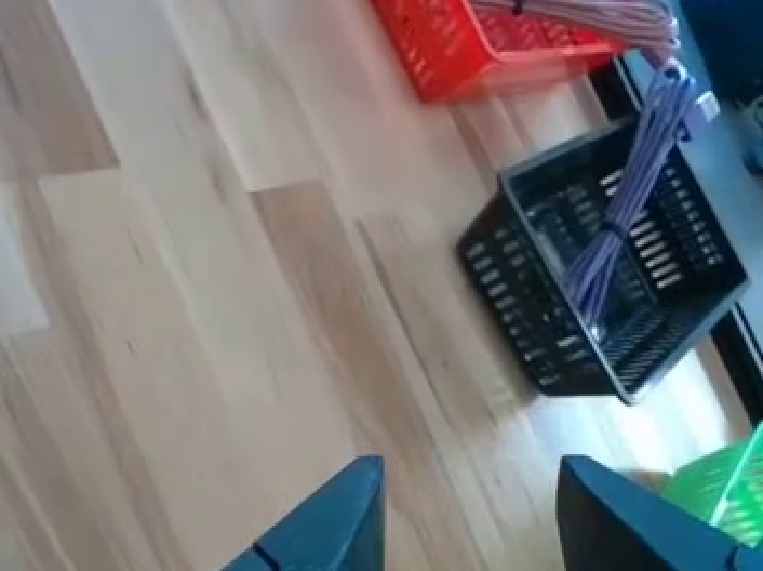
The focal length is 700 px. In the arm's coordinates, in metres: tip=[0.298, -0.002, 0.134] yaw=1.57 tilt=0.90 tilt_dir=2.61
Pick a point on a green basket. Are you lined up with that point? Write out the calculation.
Green basket: pixel (727, 487)
Going straight down, the gripper lands at: (197, 561)
Offset right in the image ~ 0.225 m
Offset up in the image ~ 0.042 m
Image right, in the arm's axes = (cos(yaw), sin(yaw)) = (cos(1.57), sin(1.57)) = (0.001, 1.000)
Image up, in the arm's axes = (-sin(yaw), cos(yaw)) = (-1.000, 0.001)
Move = offset right * image right + offset up * image up = 0.225 * (0.001, 1.000) + 0.042 * (-1.000, 0.001) = (-0.042, 0.225) m
New position = tip + move = (0.298, -0.002) + (-0.042, 0.225) = (0.256, 0.223) m
Length of the move = sqrt((-0.042)**2 + 0.225**2) = 0.229 m
Lined up (within 0.02 m)? 0.229 >= 0.02, so no
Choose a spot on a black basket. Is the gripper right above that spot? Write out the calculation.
Black basket: pixel (677, 286)
Going straight down, the gripper lands at: (197, 561)
Offset right in the image ~ 0.257 m
Offset up in the image ~ 0.169 m
Image right, in the arm's axes = (cos(yaw), sin(yaw)) = (cos(1.57), sin(1.57)) = (0.001, 1.000)
Image up, in the arm's axes = (-sin(yaw), cos(yaw)) = (-1.000, 0.001)
Move = offset right * image right + offset up * image up = 0.257 * (0.001, 1.000) + 0.169 * (-1.000, 0.001) = (-0.169, 0.257) m
New position = tip + move = (0.298, -0.002) + (-0.169, 0.257) = (0.129, 0.255) m
Length of the move = sqrt((-0.169)**2 + 0.257**2) = 0.308 m
Lined up (within 0.02 m)? 0.308 >= 0.02, so no
